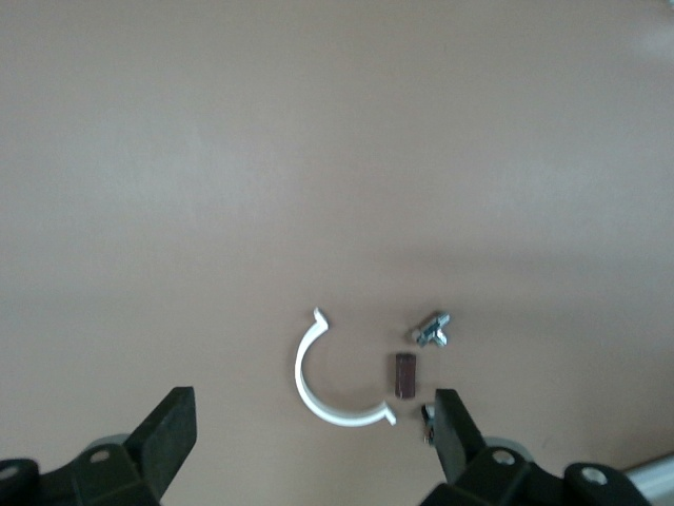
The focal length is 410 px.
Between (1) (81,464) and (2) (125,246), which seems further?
(2) (125,246)

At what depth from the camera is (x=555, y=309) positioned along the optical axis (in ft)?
1.97

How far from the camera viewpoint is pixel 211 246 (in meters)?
0.57

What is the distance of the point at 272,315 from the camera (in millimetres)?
585

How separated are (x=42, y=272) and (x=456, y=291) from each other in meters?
0.58

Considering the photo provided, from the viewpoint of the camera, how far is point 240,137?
55.3cm

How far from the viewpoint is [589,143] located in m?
0.57

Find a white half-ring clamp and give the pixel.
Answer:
[308, 396]

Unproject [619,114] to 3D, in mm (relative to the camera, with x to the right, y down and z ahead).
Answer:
(393, -201, 569)

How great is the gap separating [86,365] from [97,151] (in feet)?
0.99

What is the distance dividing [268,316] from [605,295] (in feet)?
1.63

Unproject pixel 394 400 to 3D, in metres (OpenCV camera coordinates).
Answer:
(0.080, 0.212, 0.606)

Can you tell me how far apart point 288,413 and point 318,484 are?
0.12 metres

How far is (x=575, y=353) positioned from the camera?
0.61 metres

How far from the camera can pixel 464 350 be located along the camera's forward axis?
23.70 inches

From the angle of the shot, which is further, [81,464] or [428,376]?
[428,376]

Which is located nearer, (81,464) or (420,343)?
(81,464)

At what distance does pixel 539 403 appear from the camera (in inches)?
24.28
